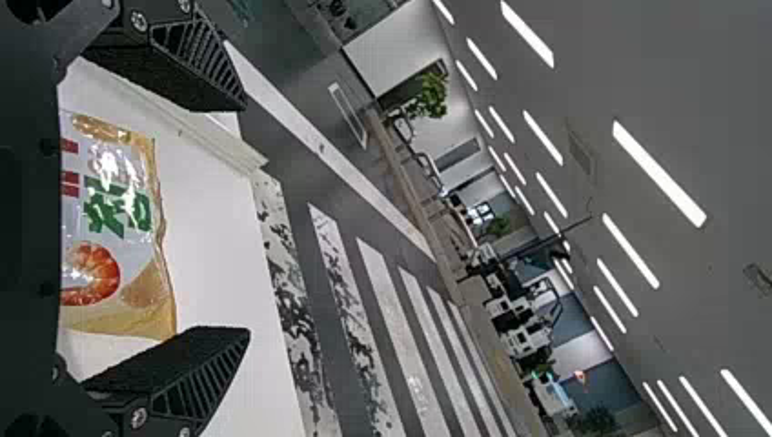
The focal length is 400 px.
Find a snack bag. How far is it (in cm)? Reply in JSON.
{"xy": [117, 284], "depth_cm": 26.6}
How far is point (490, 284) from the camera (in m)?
8.79
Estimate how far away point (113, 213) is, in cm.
27.0
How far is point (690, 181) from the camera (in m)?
3.31
